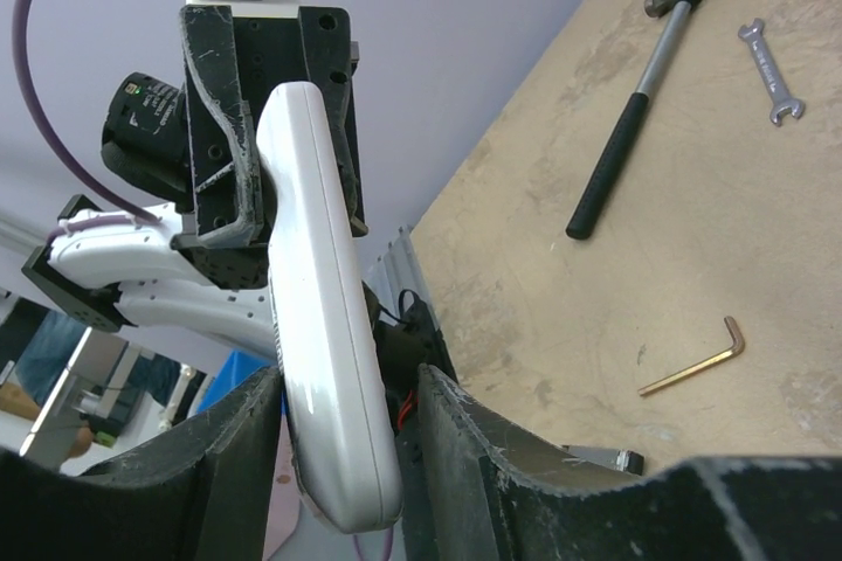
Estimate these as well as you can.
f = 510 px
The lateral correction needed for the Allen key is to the right.
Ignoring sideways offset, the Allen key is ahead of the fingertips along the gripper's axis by 2.8 inches.
